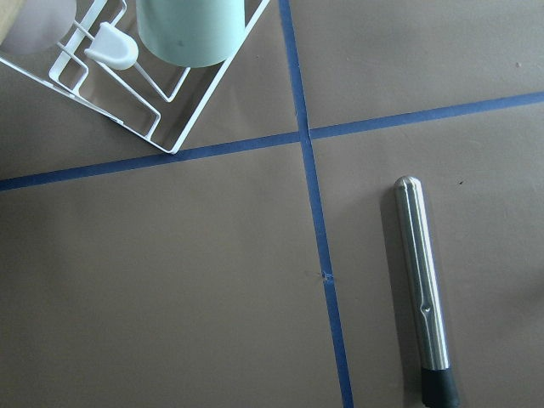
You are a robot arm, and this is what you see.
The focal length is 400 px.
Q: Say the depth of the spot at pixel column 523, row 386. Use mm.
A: approximately 371 millimeters
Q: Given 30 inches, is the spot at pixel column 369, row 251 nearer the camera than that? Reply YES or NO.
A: YES
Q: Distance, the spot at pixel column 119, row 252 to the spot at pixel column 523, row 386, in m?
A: approximately 0.400 meters
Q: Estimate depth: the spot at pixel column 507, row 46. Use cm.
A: approximately 36.4 centimeters
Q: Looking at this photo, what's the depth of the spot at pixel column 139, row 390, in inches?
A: approximately 14.6 inches
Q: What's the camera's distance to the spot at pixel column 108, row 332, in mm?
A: approximately 369 millimeters
